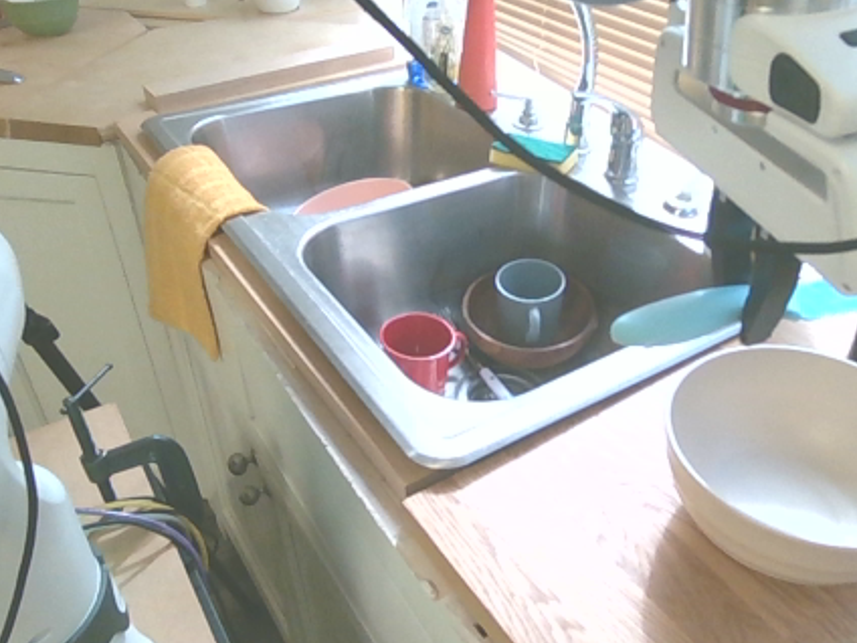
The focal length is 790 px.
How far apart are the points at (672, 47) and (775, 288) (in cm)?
15.0
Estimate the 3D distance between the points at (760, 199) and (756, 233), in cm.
3.3
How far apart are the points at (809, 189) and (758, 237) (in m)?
0.072
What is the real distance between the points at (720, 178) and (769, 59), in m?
0.125
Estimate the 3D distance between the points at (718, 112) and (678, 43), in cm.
5.1
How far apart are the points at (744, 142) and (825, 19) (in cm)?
8.5
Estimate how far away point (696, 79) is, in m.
0.444
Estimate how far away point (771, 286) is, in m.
0.454
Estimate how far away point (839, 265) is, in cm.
36.1
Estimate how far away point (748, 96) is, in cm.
37.8
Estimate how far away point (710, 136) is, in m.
0.442
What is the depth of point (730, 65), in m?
0.360
